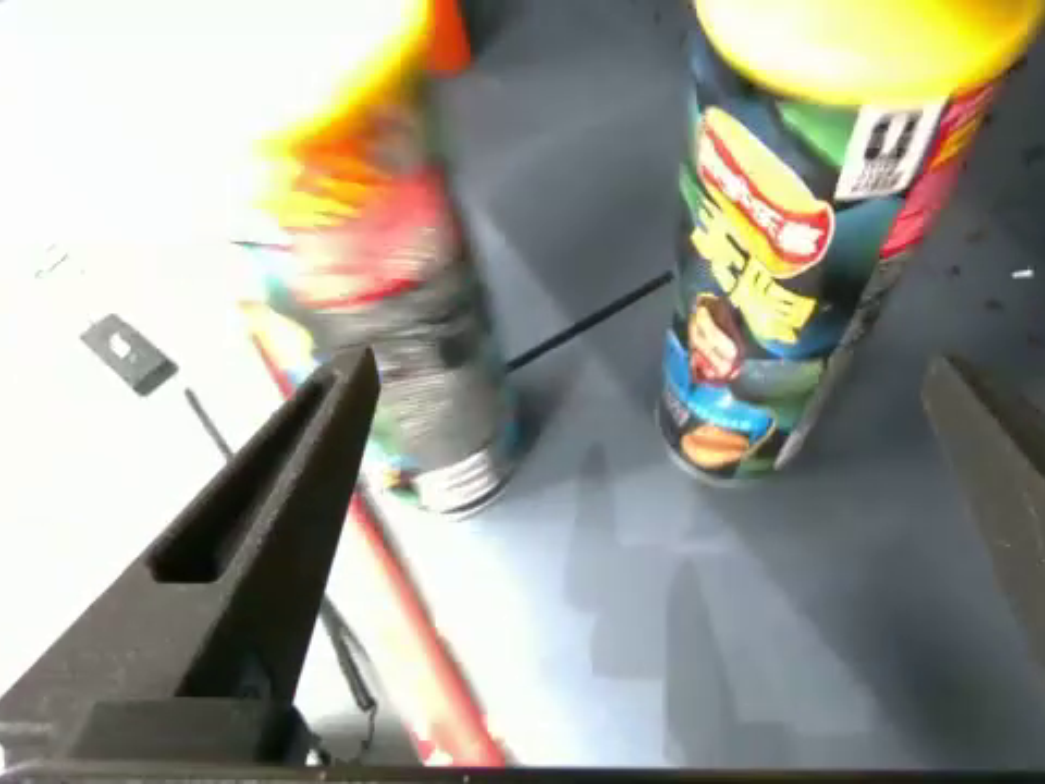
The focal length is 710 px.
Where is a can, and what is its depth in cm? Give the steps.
Position in the image: (375, 284)
Endpoints: (266, 295), (466, 250)
Span in the image = sqrt((466 - 266)^2 + (295 - 250)^2) = 205 px
Actual span: about 5.0 cm
Distance from the camera = focal length * actual span / span in the image = 710 * 5.0 / 205 = 17.3 cm
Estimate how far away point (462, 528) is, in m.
0.312
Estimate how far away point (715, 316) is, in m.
0.214
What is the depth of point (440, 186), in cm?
16.8
